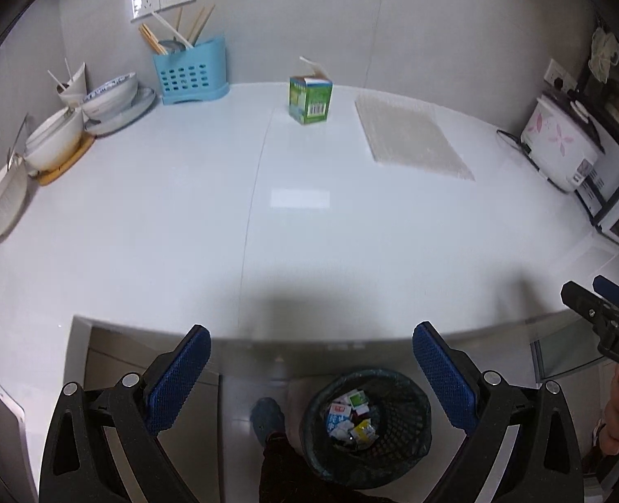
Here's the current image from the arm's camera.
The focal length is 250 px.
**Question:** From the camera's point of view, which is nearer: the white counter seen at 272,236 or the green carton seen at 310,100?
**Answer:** The white counter

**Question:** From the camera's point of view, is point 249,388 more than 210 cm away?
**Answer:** No

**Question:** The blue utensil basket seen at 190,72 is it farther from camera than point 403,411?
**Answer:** No

